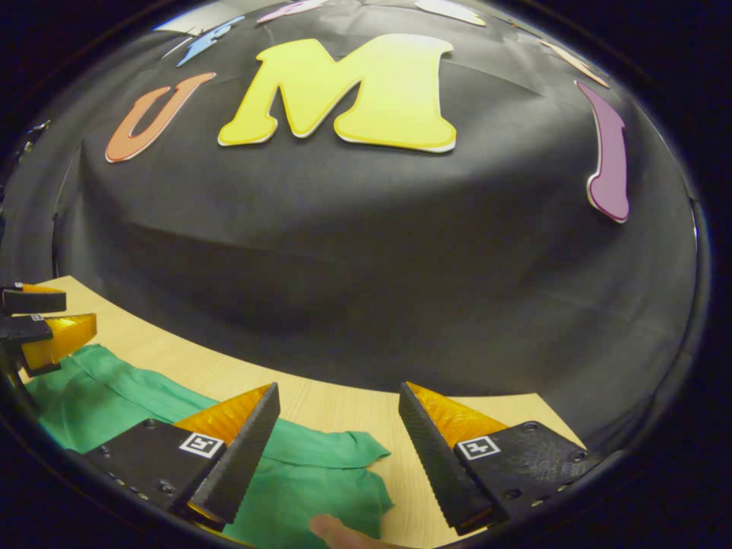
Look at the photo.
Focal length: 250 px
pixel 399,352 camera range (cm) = 31.0
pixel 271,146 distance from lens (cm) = 26.1
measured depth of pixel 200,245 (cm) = 28.6
